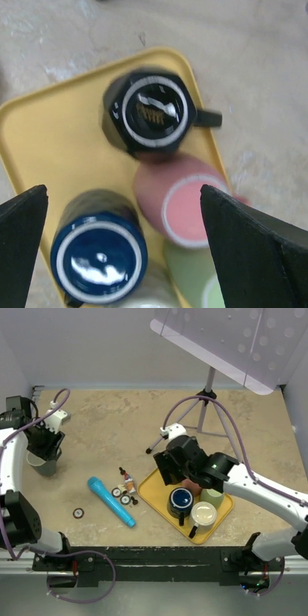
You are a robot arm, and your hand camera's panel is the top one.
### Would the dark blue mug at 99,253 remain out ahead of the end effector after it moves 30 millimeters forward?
No.

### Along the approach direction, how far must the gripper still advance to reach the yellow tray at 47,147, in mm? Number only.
132

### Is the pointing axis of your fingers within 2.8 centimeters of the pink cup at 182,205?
No.

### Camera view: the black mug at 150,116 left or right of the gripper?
right

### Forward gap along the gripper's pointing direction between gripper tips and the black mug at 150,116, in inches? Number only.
2.9

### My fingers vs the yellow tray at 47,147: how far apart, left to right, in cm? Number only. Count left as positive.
8.2

